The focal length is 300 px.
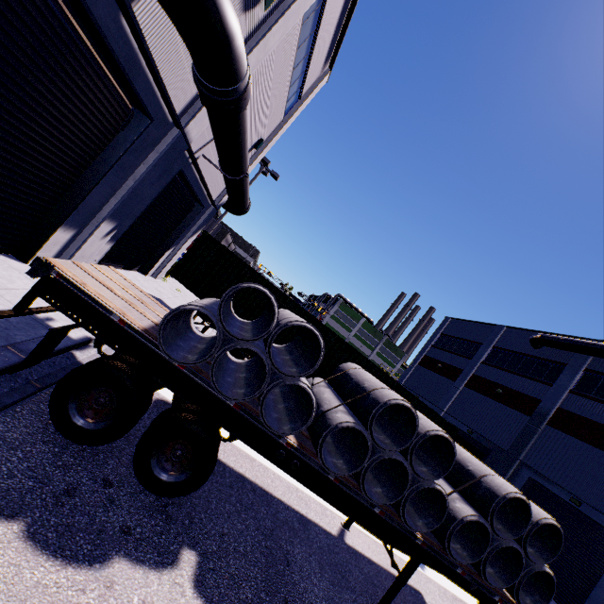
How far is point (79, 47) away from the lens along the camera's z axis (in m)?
4.92

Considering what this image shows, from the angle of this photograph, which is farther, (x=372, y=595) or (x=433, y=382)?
(x=433, y=382)

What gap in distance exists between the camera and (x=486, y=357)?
1123 inches

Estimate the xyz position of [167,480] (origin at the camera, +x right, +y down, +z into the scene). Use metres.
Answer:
(-1.83, 2.43, 4.11)

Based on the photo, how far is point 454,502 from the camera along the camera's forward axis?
213 inches

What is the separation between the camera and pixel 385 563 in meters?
6.91

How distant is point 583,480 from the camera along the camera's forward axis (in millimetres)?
16953

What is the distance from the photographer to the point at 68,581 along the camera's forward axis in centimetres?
267

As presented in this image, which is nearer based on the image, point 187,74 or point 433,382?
point 187,74

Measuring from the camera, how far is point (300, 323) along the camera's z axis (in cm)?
444

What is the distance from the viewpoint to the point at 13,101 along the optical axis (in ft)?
15.2

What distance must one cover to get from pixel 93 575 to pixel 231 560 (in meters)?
1.83

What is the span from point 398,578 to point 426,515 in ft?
3.91

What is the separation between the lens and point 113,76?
235 inches

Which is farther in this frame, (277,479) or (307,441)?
(277,479)

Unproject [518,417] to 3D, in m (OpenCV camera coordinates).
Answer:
(15.94, 8.51, 22.22)

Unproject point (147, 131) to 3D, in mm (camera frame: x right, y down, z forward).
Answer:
(-3756, -4147, 7352)

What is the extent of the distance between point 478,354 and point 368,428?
96.1 ft

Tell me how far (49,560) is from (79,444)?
1.42 meters

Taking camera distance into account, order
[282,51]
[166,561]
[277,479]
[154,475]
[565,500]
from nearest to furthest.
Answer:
[166,561]
[154,475]
[277,479]
[282,51]
[565,500]

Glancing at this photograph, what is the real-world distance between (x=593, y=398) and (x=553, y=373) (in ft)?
11.0

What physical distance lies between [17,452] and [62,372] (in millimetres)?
1775

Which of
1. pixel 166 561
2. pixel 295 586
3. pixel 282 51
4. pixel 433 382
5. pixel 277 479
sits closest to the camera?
pixel 166 561
